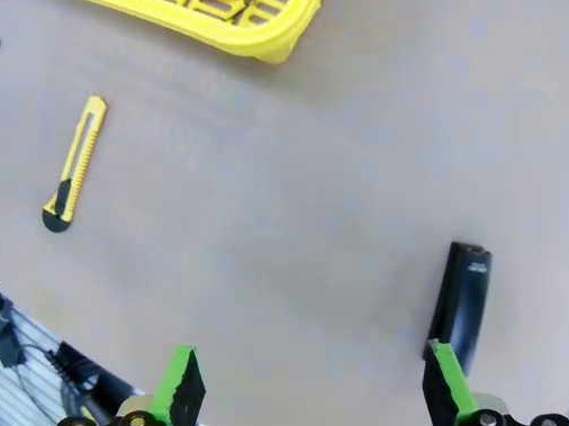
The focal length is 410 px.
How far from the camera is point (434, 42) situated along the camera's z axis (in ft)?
1.094

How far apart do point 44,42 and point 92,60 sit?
0.077 m

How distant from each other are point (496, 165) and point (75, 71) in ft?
1.395

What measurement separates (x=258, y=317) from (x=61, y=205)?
0.228 meters

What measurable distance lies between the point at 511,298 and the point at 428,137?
17.9 cm

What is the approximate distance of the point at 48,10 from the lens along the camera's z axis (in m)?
0.363

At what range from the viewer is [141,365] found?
0.393 metres

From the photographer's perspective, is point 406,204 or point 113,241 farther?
point 113,241

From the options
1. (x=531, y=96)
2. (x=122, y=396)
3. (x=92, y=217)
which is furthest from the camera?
(x=122, y=396)

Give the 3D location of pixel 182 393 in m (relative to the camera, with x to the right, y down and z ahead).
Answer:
(-0.031, 0.054, 0.111)

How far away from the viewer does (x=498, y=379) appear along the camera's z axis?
1.187 ft

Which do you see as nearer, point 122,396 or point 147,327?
point 147,327

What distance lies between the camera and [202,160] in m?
0.365

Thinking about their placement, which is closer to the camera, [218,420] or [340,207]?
[340,207]

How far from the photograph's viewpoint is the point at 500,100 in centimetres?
33.4

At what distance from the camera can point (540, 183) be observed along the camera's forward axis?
33.8 centimetres

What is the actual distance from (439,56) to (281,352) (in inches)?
12.40

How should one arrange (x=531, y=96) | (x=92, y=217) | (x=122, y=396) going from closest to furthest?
(x=531, y=96)
(x=92, y=217)
(x=122, y=396)

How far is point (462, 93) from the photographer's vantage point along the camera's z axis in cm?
33.7

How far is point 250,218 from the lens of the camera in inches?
14.43

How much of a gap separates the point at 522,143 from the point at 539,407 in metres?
0.296

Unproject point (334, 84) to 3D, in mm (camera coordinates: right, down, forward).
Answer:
(43, -113, 347)

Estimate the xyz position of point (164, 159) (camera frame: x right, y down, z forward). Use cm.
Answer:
(-11.2, -5.1, 36.8)
